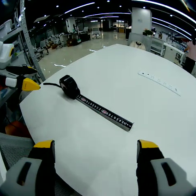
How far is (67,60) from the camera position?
2616 mm

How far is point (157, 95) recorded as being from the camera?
33.1 cm

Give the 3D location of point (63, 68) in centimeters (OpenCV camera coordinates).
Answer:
(-23.8, -20.4, 54.2)

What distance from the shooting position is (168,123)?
0.778 ft

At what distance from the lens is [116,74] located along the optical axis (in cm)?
44.4

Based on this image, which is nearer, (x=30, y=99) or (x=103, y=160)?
(x=103, y=160)

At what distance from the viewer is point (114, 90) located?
1.192 ft

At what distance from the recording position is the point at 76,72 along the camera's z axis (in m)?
0.490

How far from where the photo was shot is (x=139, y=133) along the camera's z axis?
234 millimetres

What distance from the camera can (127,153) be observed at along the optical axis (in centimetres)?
19.8

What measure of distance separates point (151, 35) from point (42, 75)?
3.291 metres

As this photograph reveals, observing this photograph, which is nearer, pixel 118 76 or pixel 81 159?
pixel 81 159

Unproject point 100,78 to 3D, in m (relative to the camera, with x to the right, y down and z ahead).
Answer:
(0.013, -0.095, 0.425)

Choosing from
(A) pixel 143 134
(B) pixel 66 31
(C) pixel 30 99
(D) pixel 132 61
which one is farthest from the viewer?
(B) pixel 66 31

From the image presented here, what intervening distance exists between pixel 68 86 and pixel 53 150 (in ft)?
0.844

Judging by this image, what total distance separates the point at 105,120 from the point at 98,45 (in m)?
4.141

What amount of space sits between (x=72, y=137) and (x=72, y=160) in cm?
7.4
